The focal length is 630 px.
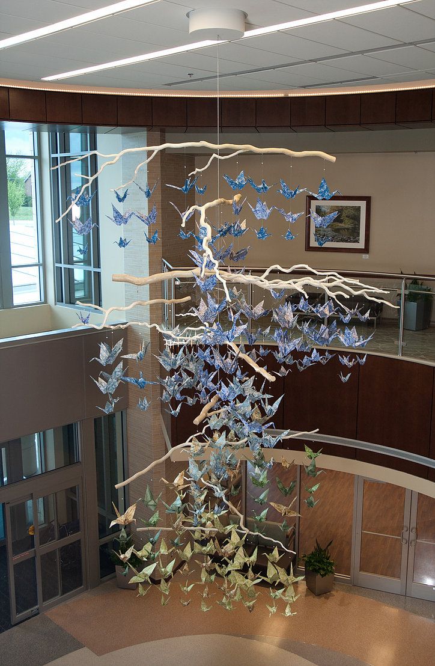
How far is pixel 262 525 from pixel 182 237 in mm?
1749

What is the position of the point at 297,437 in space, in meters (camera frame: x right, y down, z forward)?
(1.08, 1.42, 8.57)

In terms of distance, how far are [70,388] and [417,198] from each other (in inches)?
245

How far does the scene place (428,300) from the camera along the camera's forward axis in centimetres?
767

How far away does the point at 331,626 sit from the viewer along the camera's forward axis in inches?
345

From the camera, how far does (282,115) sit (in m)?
7.52

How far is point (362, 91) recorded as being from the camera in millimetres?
6996

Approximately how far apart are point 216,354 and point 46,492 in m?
6.58

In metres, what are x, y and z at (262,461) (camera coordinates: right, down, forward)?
(0.23, 0.67, 3.29)

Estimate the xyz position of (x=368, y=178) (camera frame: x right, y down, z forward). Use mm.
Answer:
(2528, -2588, 10547)

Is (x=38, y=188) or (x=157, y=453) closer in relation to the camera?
(x=157, y=453)

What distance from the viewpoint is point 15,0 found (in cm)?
398

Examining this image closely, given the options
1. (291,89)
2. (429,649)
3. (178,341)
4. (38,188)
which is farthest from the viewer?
(38,188)

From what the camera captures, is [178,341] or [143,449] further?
[143,449]

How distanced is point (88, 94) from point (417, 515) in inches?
298

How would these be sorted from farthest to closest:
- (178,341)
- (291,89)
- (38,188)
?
(38,188), (291,89), (178,341)

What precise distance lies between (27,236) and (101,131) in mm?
3775

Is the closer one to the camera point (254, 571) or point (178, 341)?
point (178, 341)

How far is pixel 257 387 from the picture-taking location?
346 inches

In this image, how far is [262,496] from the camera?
10.4ft

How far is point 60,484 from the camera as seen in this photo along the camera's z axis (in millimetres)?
9133

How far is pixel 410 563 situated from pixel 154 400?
4699 mm

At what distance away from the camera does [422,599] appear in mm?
9648
